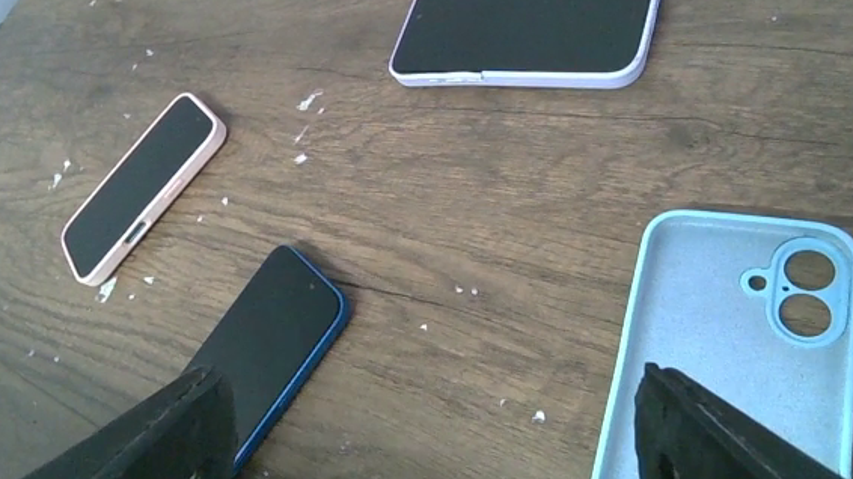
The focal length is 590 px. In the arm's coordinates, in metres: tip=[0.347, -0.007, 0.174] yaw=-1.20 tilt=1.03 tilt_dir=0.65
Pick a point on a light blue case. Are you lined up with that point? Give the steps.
Light blue case: at (698, 318)
Where the gripper would land if it went straight down: (611, 476)
Error right in the image ≈ 0.041 m
Error up in the image ≈ 0.055 m
Image right, in the arm's axes = (cos(yaw), sin(yaw)) = (cos(-1.20), sin(-1.20)) = (0.362, -0.932)
Image up, in the arm's axes = (-sin(yaw), cos(yaw)) = (0.932, 0.362)
Move = error right × image right + error up × image up = 0.041 × (0.362, -0.932) + 0.055 × (0.932, 0.362) = (0.066, -0.018) m
Goal = tip + move = (0.347, -0.007) + (0.066, -0.018) = (0.413, -0.025) m
Length of the move = √(0.066² + (-0.018)²) = 0.068 m
Lined up (within 0.02 m)? 0.068 ≥ 0.02, so no
